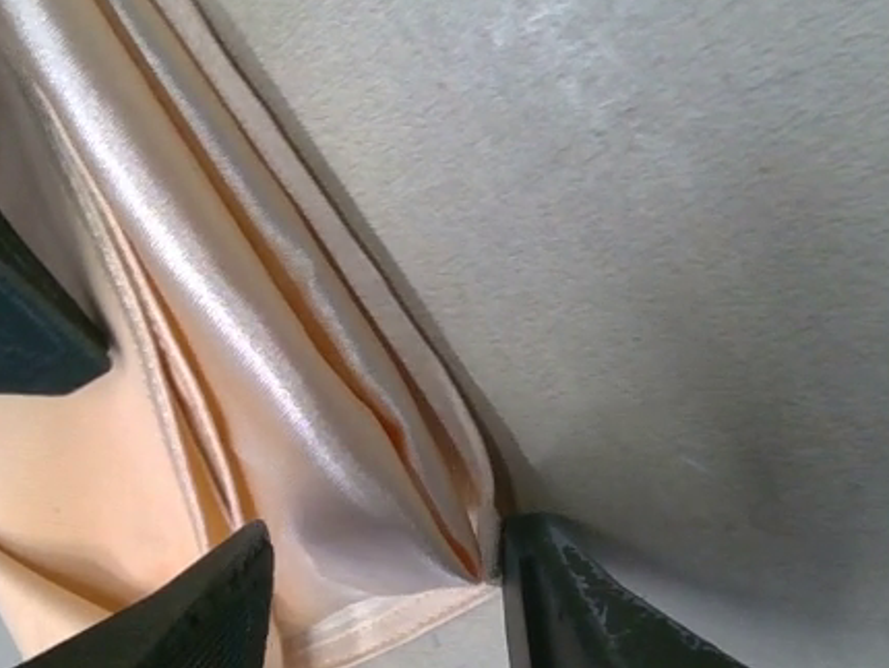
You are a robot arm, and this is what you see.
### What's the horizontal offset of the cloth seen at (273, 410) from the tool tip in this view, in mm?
For the cloth seen at (273, 410): 22 millimetres to the left.

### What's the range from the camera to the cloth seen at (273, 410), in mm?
Looks like 149 millimetres.

